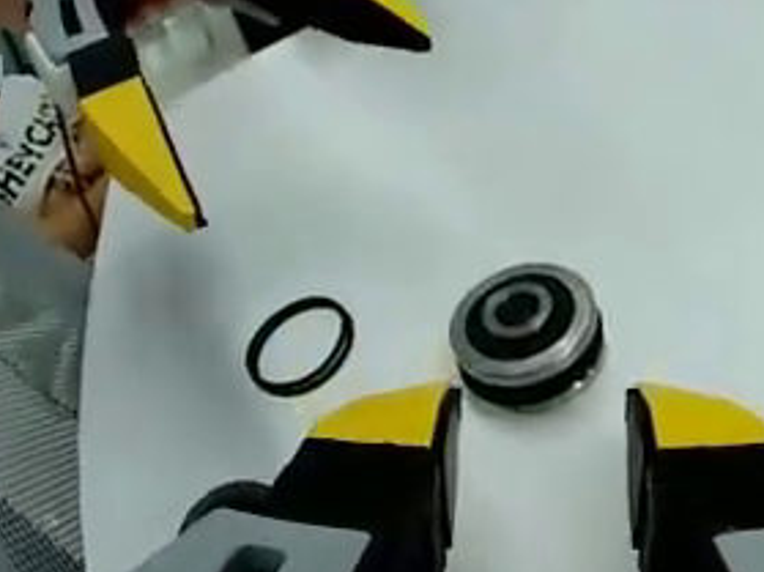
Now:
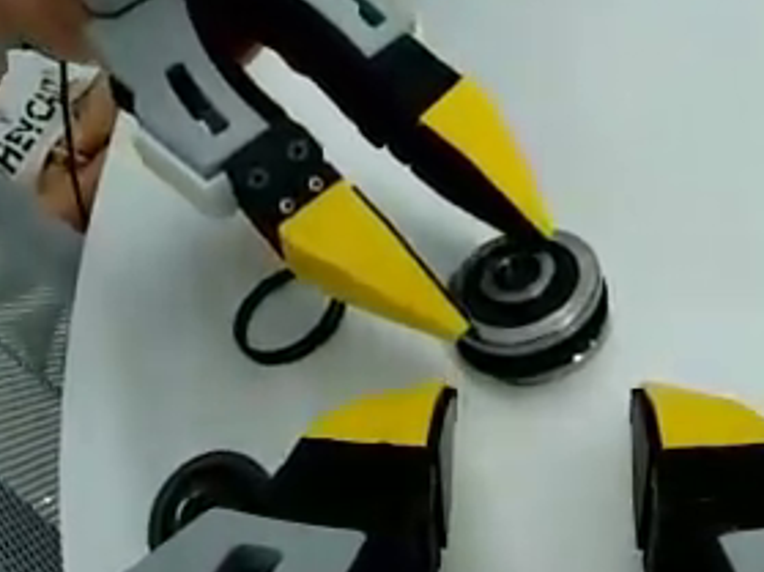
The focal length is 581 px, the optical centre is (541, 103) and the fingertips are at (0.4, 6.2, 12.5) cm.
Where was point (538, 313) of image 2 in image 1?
[537, 346]
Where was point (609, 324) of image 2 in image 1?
[605, 353]
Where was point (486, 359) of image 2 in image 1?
[488, 390]
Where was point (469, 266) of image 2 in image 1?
[471, 302]
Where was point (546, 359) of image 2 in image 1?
[545, 389]
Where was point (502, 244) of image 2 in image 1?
[502, 280]
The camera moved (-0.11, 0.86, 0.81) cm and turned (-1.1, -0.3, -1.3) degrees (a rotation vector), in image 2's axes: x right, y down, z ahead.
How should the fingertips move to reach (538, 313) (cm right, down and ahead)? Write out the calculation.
Match in image 1: (537, 346)
Lens distortion: too large to triangulate
Depth by eye ~ 13.4 cm
Right of the camera ~ -0.1 cm
Down from the camera ~ 5.1 cm
Offset = (right, down, depth) - fingertips = (-0.1, 5.1, 13.4) - (0.4, 6.2, 12.5) = (-0.5, -1.1, 0.9) cm
Between the fingers? maybe
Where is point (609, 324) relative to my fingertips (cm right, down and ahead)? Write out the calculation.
Match in image 1: (605, 353)
Lens distortion: too large to triangulate
Depth by eye ~ 14.9 cm
Right of the camera ~ 1.8 cm
Down from the camera ~ 6.0 cm
Offset = (right, down, depth) - fingertips = (1.8, 6.0, 14.9) - (0.4, 6.2, 12.5) = (1.4, -0.2, 2.4) cm
Between the fingers? no
